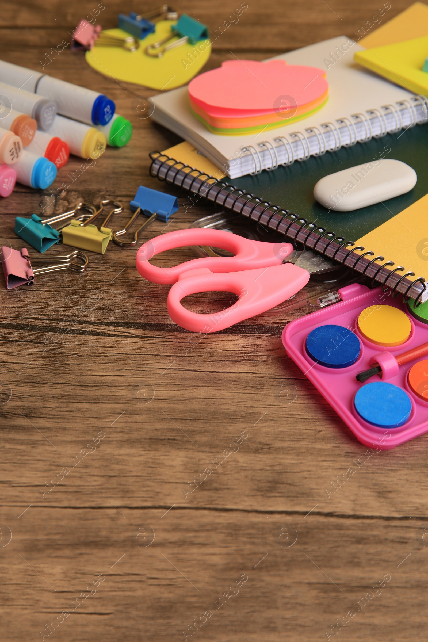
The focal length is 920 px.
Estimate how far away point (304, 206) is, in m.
0.455
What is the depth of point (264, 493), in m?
0.372
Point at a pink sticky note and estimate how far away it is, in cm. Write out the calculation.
Location: (256, 87)
Opposite edges: (188, 92), (326, 82)
Apparent span = sqrt((326 - 188)**2 + (92 - 82)**2) = 138 px
True span ~ 7.4 cm
Depth = focal length * true span / apparent span = 920 * 7.4 / 138 = 49.3 cm
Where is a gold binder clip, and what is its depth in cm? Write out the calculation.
Location: (90, 230)
Opposite edges: (65, 244), (122, 206)
Apparent span = sqrt((122 - 65)**2 + (244 - 206)**2) = 69 px
True span ~ 3.5 cm
Depth = focal length * true span / apparent span = 920 * 3.5 / 69 = 46.7 cm
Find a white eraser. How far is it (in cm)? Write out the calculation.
Location: (365, 184)
Opposite edges: (315, 197), (415, 172)
Apparent span = sqrt((415 - 315)**2 + (197 - 172)**2) = 103 px
True span ~ 5.1 cm
Depth = focal length * true span / apparent span = 920 * 5.1 / 103 = 45.6 cm
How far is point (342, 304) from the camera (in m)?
0.418
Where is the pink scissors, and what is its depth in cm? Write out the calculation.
Location: (222, 276)
Opposite edges: (137, 268), (307, 281)
Apparent span = sqrt((307 - 137)**2 + (281 - 268)**2) = 170 px
True span ~ 7.8 cm
Depth = focal length * true span / apparent span = 920 * 7.8 / 170 = 42.2 cm
